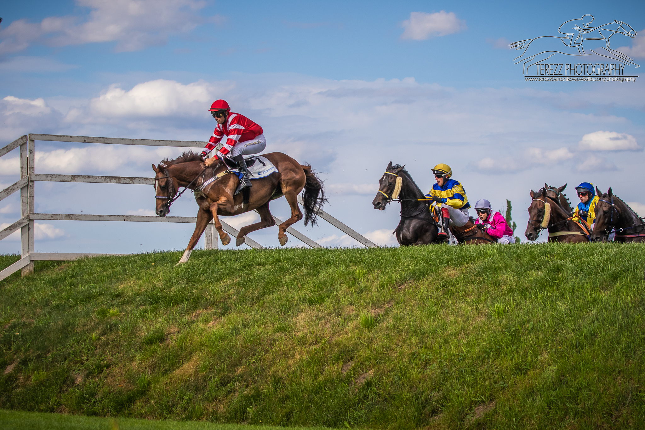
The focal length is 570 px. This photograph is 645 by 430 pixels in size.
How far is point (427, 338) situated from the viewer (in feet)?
24.5

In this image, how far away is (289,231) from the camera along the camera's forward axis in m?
15.0

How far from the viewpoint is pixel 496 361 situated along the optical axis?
6.73 metres

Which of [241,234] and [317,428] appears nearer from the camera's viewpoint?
[317,428]

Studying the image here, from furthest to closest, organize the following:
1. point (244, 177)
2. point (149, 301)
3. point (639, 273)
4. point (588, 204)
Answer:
point (588, 204) > point (244, 177) > point (149, 301) > point (639, 273)

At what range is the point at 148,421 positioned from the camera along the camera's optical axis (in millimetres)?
6535

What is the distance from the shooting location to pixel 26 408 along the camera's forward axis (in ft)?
28.0

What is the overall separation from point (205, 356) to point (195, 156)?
6.59m

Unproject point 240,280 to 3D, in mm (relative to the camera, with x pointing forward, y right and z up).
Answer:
(10719, -1540, -1228)

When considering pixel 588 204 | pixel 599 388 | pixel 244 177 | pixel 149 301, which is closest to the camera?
pixel 599 388

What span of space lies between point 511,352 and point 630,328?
1442 millimetres

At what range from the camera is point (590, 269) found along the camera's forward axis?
8562 millimetres

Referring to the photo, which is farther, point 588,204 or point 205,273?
point 588,204

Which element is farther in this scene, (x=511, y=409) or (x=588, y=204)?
(x=588, y=204)

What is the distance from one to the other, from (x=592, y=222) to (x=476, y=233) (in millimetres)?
3450

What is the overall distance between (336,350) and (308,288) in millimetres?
2138

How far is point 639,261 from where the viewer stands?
8.58m

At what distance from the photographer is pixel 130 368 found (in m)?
8.66

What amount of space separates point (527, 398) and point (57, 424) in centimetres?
503

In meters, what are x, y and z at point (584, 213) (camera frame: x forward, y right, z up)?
(15.27, 7.04, 0.05)

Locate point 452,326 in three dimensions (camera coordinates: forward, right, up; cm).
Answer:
(750, 171, -147)

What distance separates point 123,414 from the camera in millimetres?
7898

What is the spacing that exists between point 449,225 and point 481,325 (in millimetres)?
6497
